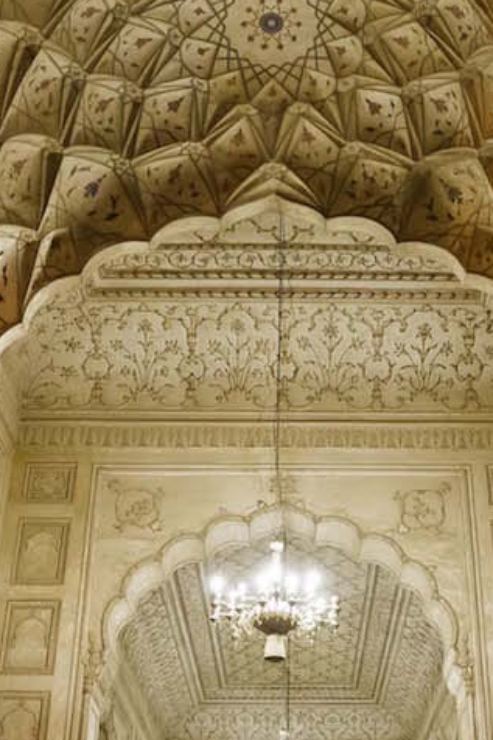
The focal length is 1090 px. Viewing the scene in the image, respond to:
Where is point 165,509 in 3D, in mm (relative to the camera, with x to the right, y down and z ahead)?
(-760, 1312, 10184)

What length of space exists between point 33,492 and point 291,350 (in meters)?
2.78

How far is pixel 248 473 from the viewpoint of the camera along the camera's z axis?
10233 mm

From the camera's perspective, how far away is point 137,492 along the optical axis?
10.3 metres

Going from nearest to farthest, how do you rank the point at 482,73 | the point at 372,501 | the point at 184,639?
the point at 482,73 → the point at 372,501 → the point at 184,639

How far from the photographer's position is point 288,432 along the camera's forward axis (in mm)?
10355

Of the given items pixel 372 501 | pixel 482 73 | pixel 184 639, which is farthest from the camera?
pixel 184 639

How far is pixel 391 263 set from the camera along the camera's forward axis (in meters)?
9.04

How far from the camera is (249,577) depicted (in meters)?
12.2

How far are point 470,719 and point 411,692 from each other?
18.7 feet

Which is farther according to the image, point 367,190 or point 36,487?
point 36,487

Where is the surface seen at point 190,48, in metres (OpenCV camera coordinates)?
(-0.33, -1.89, 6.73)

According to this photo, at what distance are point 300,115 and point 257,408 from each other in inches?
155

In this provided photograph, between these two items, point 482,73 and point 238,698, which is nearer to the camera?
point 482,73

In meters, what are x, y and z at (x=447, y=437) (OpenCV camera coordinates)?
(1.92, 0.65, 10.35)

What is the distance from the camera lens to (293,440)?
1034 cm

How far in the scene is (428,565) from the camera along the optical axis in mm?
9766

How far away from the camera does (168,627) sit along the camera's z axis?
13.2 metres

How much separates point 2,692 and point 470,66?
6404 mm

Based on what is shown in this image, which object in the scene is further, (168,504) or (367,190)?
(168,504)

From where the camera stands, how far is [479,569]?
969cm

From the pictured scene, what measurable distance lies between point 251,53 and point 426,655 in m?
9.01

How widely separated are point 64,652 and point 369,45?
575 cm
